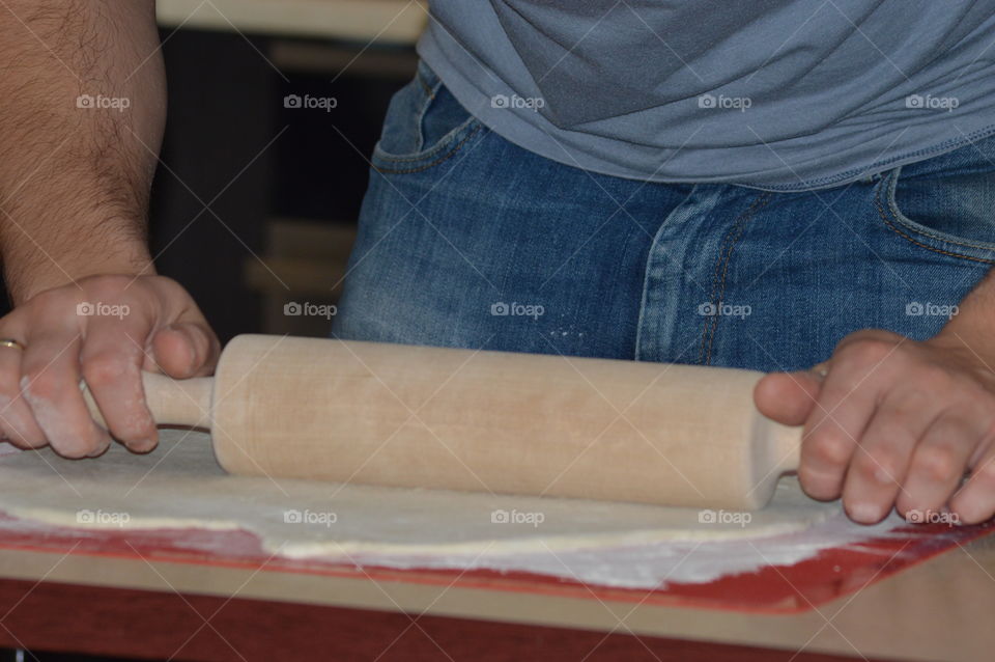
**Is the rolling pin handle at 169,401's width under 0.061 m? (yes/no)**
yes

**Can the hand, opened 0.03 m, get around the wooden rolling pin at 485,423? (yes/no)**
no

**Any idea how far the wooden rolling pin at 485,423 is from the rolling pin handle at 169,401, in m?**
0.18

